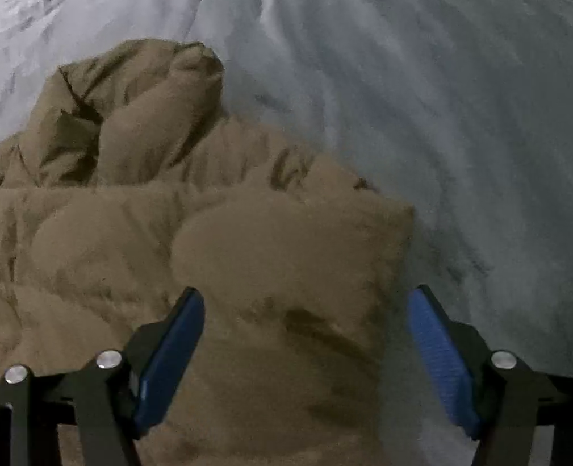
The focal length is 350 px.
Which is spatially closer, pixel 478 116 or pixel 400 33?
pixel 478 116

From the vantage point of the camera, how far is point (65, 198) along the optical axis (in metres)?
0.226

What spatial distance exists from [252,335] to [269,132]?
0.515ft

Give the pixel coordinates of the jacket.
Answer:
(168, 232)

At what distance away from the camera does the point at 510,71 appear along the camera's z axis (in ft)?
0.993

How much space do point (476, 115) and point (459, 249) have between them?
5.60 inches

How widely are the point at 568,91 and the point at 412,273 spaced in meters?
0.312

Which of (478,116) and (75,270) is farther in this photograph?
(478,116)

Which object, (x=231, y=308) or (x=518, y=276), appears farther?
(x=518, y=276)

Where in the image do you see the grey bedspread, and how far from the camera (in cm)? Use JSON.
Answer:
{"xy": [474, 78], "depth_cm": 30.1}

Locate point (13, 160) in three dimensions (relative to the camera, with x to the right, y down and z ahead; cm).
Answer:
(-27.5, -6.2, 26.5)

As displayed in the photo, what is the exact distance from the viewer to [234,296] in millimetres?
183

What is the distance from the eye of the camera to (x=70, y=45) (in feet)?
1.272

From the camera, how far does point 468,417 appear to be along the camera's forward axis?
0.064 m

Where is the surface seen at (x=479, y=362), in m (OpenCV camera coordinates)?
(0.047, 0.034, 0.073)

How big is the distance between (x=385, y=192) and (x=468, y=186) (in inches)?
2.88

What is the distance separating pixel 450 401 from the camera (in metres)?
0.074

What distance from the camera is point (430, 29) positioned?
33.5 centimetres

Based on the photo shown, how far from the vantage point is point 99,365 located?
0.073 m
